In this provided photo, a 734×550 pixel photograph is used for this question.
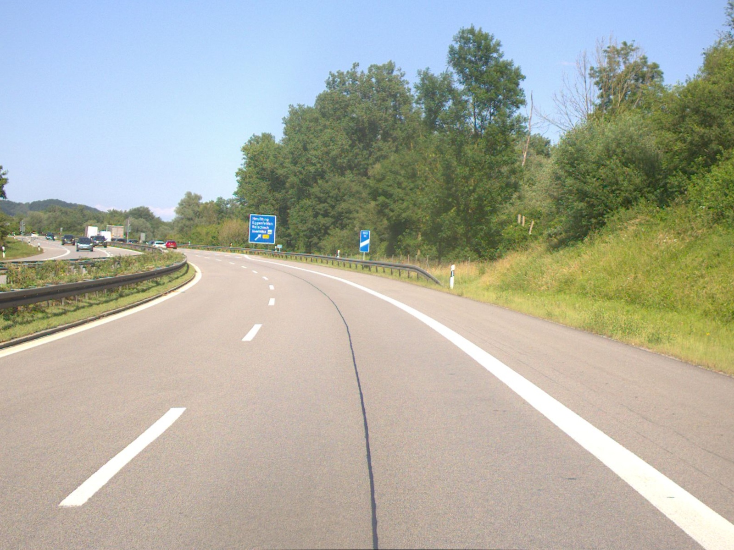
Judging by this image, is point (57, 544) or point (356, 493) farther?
point (356, 493)

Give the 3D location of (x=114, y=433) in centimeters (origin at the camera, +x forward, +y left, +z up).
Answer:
(1312, 210, -132)

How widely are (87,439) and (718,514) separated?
18.6 ft

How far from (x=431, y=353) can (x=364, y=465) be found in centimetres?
1210

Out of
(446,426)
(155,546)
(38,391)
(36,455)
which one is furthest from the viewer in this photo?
(38,391)

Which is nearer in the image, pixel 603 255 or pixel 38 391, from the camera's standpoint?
pixel 38 391

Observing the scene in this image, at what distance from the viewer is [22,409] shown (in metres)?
15.1

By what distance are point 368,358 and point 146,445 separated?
31.7ft

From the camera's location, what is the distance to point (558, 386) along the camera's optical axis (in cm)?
1766

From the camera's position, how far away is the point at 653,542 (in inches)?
323

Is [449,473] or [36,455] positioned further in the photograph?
[36,455]

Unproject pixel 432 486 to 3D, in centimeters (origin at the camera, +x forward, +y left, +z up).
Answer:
(1023, -43, -137)

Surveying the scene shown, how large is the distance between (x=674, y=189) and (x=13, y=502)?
54.3 metres

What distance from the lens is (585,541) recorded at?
8.22 m

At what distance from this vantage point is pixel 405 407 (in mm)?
15256

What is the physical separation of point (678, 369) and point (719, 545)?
11.9 m

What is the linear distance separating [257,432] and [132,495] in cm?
346

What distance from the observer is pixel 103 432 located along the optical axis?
13300 millimetres

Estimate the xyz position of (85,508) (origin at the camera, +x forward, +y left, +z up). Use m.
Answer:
(9.43, 1.69, -1.39)

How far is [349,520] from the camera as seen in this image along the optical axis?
883 cm

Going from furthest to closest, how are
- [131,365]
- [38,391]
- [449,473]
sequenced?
[131,365], [38,391], [449,473]

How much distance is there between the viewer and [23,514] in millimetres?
9153

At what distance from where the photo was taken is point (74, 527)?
28.6ft
